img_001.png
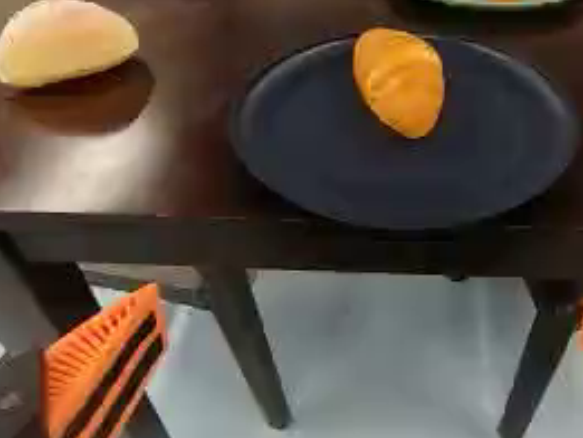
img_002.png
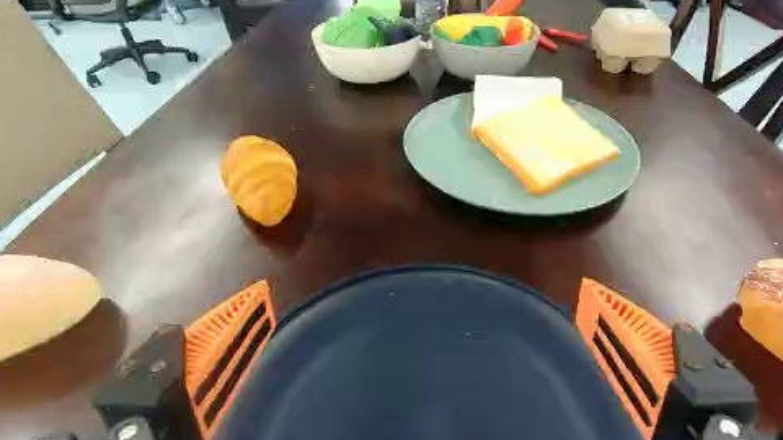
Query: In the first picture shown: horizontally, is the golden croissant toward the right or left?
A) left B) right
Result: B) right
